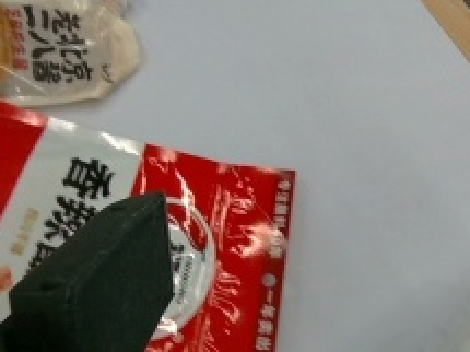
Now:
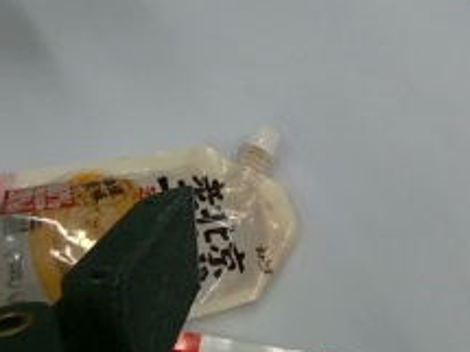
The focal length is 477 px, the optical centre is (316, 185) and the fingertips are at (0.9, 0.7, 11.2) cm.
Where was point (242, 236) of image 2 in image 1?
[93, 57]
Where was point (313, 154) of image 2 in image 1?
[165, 8]
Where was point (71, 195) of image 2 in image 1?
out of view
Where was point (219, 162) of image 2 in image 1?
[79, 1]
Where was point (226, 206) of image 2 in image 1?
[81, 35]
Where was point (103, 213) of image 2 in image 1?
out of view
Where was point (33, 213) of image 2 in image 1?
out of view
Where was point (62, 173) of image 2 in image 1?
out of view
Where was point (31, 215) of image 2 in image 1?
out of view
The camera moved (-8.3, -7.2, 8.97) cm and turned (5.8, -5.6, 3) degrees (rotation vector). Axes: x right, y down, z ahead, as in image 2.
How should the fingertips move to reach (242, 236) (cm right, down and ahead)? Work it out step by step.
In image 1: (93, 57)
Lens distortion: small
With the camera's turn undone = (93, 57) rotated by (-5.8, 5.6, -3) degrees = (147, 121)
Shift in y = 121 - 236 = -115 px
Pixels from centre = 121 - 185 = -64 px
Depth = (focal length * move down - pixels from centre * move ahead) / shift = (477 * (-7.2) - (-64) * 8.97) / (-115) = (-3434.4 - (-574.08)) / (-115) = -2860.32 / (-115) = 24.9 cm
Right of the camera = (x - centre x) * depth / focal length = (242 - 316) * 24.9 / 477 = -3.9 cm
Down from the camera = (y - centre y) * depth / focal length = (236 - 185) * 24.9 / 477 = 2.7 cm
Offset = (right, down, depth) - fingertips = (-3.9, 2.7, 24.9) - (0.9, 0.7, 11.2) = (-4.8, 2.0, 13.7) cm
Between the fingers? no
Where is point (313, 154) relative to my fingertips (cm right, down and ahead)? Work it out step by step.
In image 1: (165, 8)
Lens distortion: small
With the camera's turn undone = (165, 8) rotated by (-5.8, 5.6, -3) degrees = (211, 71)
Shift in x = 211 - 313 = -102 px
Pixels from centre = 211 - 316 = -105 px
Depth = (focal length * move right - pixels from centre * move ahead) / shift = (477 * (-8.3) - (-105) * 8.97) / (-102) = (-3959.1 - (-941.85)) / (-102) = -3017.25 / (-102) = 29.6 cm
Right of the camera = (x - centre x) * depth / focal length = (313 - 316) * 29.6 / 477 = -0.2 cm
Down from the camera = (y - centre y) * depth / focal length = (154 - 185) * 29.6 / 477 = -1.9 cm
Offset = (right, down, depth) - fingertips = (-0.2, -1.9, 29.6) - (0.9, 0.7, 11.2) = (-1.1, -2.6, 18.4) cm
Between the fingers? no
